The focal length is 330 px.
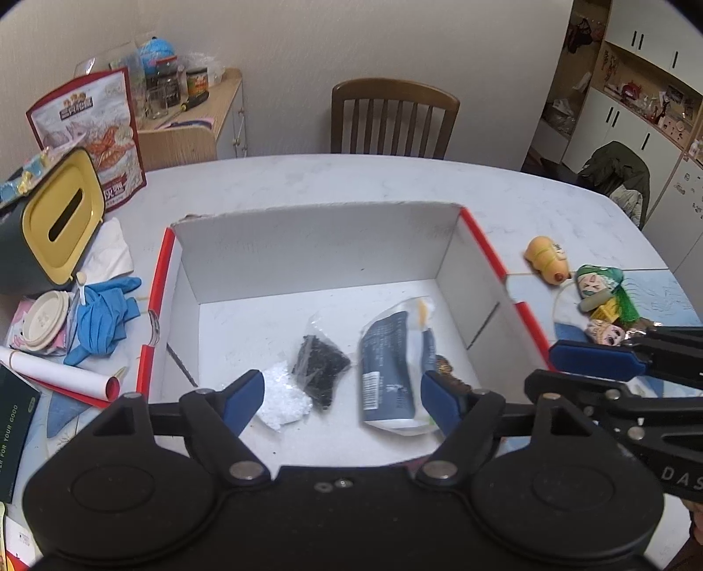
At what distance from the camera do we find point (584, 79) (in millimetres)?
1642

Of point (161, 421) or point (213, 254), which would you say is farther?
point (213, 254)

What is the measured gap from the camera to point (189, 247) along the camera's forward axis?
0.882 ft

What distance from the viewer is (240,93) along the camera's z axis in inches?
33.72

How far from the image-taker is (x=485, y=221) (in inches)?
18.56

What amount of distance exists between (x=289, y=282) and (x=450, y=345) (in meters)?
0.177

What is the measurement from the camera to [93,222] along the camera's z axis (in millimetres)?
363

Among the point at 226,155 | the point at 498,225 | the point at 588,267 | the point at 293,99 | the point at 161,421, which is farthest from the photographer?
the point at 293,99

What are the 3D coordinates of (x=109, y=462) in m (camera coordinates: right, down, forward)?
(-0.050, 0.035, 0.050)

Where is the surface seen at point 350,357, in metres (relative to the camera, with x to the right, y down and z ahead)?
(0.005, 0.054, 0.300)

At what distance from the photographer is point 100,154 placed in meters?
0.354

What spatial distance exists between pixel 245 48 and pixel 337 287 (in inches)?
38.21

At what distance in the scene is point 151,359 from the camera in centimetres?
17.8

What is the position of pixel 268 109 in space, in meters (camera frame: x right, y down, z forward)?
(-0.272, -0.673, 0.996)

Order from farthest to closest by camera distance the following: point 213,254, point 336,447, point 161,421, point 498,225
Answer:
1. point 498,225
2. point 213,254
3. point 336,447
4. point 161,421

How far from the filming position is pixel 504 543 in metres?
0.036

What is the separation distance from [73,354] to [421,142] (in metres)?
1.199

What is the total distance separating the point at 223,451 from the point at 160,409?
0.037 meters

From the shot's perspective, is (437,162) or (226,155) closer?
(437,162)

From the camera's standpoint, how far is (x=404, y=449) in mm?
252

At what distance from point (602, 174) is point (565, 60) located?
5.484 feet

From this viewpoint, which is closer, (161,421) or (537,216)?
(161,421)

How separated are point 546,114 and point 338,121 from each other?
8.255 ft
